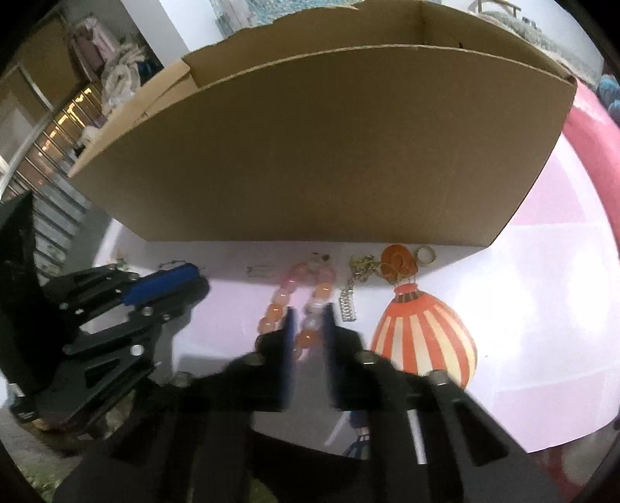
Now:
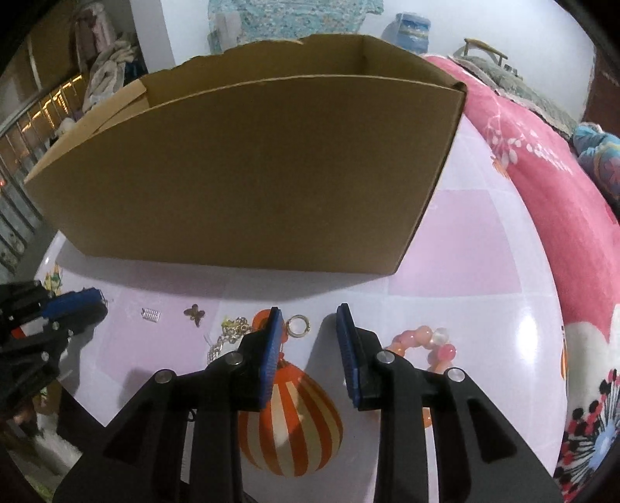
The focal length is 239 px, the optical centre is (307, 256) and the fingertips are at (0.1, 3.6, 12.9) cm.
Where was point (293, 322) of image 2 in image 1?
[420, 253]
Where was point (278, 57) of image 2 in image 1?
[333, 25]
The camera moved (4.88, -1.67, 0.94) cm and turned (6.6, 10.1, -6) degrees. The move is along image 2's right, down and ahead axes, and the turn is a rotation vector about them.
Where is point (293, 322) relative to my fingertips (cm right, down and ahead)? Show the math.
In image 1: (420, 253)
Lens distortion: too large to triangulate
Estimated depth ≈ 12.9 cm
Right of the camera = (x - centre x) × depth / focal length = (293 - 307) × 12.9 / 239 = -0.8 cm
Down from the camera = (y - centre y) × depth / focal length = (322 - 256) × 12.9 / 239 = 3.6 cm
From the fingertips = (right, down, depth) - fingertips = (-0.8, 3.6, 12.9) - (0.1, 3.6, 12.9) = (-0.9, 0.0, 0.0) cm
Is that point where the fingertips would close? yes
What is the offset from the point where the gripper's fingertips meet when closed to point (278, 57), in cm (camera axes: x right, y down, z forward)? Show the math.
In image 1: (333, 25)
Lens distortion: too large to triangulate
Estimated depth ≈ 19.2 cm
Right of the camera ≈ -3.2 cm
Down from the camera ≈ -21.7 cm
From the fingertips = (right, down, depth) - fingertips = (-3.2, -21.7, 19.2) - (0.1, 3.6, 12.9) = (-3.3, -25.3, 6.3) cm
Is that point where the fingertips would close? no
